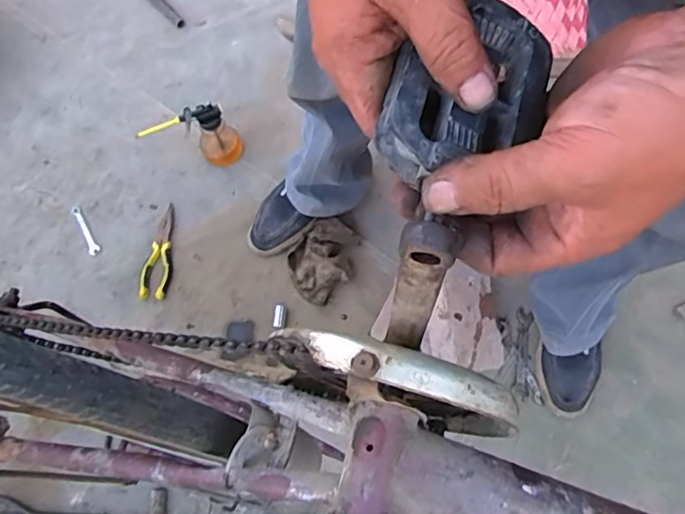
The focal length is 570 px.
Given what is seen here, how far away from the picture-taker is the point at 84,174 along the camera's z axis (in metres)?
1.118

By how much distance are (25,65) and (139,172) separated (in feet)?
1.368

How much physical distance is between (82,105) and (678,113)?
125.1 centimetres

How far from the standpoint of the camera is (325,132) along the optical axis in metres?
0.776

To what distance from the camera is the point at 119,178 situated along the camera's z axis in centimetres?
112.4

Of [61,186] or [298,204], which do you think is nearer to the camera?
[298,204]

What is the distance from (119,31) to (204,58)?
0.772 feet

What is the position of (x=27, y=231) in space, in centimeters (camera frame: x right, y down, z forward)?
(-59.7, -4.8, 109.5)

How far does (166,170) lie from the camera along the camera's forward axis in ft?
3.722

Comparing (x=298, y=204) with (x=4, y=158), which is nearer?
(x=298, y=204)

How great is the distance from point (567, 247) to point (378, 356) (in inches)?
4.49

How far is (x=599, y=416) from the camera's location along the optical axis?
3.052 feet

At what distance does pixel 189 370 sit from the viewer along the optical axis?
442 millimetres

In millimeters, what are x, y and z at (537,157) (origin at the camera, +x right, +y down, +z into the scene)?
(71, -36, 202)

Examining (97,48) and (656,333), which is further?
(97,48)

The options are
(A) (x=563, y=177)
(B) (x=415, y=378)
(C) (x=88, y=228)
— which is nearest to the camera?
(A) (x=563, y=177)

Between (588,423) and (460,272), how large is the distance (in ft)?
1.094

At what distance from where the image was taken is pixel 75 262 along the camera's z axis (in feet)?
3.519

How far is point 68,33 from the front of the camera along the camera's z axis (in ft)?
4.252

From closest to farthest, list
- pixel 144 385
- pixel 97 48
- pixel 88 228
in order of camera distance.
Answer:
1. pixel 144 385
2. pixel 88 228
3. pixel 97 48

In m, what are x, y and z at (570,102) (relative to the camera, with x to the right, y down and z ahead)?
(0.085, -0.058, 0.206)

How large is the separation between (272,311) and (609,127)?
2.823 feet

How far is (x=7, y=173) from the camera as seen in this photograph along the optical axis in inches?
46.03
